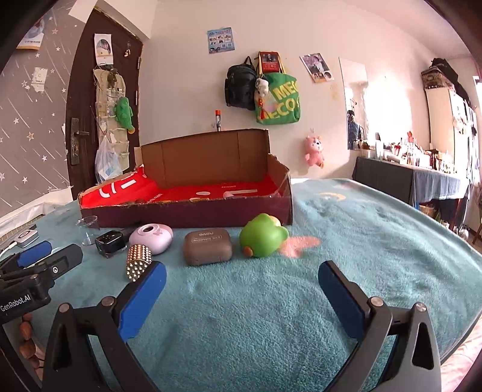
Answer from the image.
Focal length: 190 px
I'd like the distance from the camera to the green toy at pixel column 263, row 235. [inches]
6.5 inches.
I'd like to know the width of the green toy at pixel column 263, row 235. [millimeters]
46 millimeters.
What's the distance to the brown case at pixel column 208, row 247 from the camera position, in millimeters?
164 millimeters.
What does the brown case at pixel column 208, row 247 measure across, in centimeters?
4.7 centimeters.
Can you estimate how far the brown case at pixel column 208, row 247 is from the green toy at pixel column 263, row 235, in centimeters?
5.1 centimeters.
